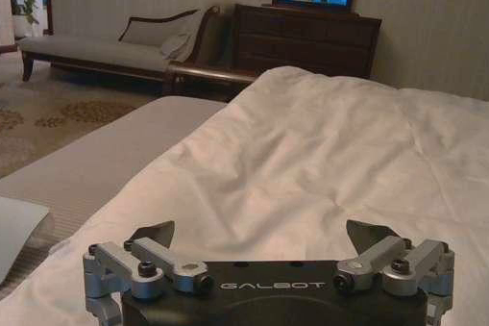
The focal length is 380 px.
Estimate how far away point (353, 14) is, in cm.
293.7
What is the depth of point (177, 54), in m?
3.039
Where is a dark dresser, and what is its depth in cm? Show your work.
Position in the image: (326, 42)
Opposite edges: (233, 38), (374, 45)
Size in the image = √((374 − 233)² + (45 − 38)²) = 141 px
Actual size ≈ 110.8 cm
Distance from the camera = focal length × actual size ÷ size in the image = 380 × 110.8 ÷ 141 = 298.6 cm
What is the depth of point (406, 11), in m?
3.203
